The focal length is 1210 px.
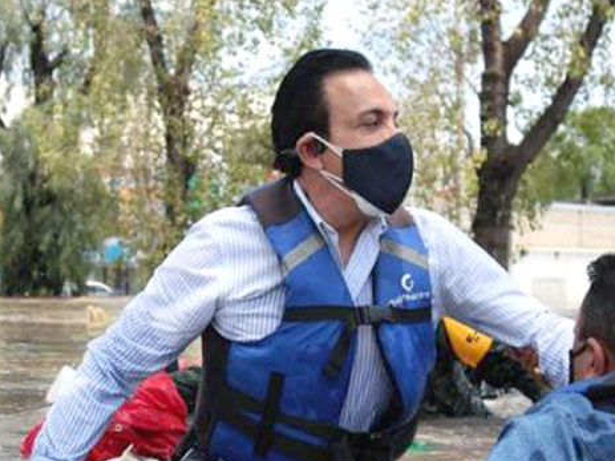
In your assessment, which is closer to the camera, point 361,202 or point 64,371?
point 361,202

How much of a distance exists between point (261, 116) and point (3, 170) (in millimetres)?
14702

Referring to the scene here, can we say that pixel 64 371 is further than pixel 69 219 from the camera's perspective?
No

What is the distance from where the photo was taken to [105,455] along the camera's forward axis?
452 cm

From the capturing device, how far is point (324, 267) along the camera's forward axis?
3232 millimetres

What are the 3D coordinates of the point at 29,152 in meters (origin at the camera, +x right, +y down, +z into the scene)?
(-7.73, -2.18, 33.41)

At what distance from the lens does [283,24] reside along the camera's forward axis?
21.1m

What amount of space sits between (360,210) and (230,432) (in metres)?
0.72

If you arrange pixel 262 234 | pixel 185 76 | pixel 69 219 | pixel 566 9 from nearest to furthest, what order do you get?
1. pixel 262 234
2. pixel 566 9
3. pixel 185 76
4. pixel 69 219

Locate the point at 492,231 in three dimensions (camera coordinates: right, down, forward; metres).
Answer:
(2.50, 0.02, 16.68)

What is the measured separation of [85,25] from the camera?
2177 centimetres

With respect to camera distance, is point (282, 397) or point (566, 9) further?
point (566, 9)

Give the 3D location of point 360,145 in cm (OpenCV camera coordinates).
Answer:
(14, -23, 327)

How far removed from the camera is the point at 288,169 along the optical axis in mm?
3371

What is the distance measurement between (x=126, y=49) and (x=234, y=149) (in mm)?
2605

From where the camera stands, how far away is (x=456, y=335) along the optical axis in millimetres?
5098

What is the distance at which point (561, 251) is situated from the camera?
4758 cm

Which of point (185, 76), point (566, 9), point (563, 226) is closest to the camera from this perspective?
point (566, 9)

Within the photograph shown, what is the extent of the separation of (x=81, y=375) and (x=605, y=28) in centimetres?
1415

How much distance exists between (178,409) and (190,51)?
1670 cm

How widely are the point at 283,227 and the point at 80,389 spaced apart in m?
0.69

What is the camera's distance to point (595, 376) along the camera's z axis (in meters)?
2.76

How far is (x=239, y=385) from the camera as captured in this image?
327cm
